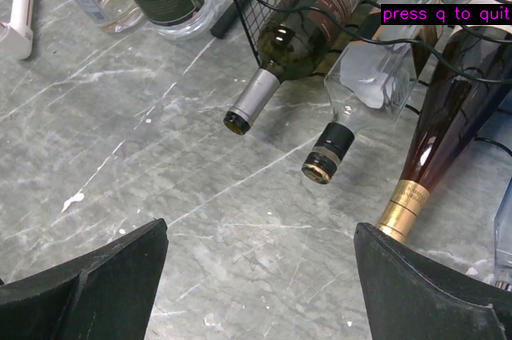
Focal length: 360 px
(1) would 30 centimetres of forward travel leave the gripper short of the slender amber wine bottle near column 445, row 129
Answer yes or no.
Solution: no
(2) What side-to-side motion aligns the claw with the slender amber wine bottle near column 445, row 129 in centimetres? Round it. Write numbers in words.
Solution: right sixteen centimetres
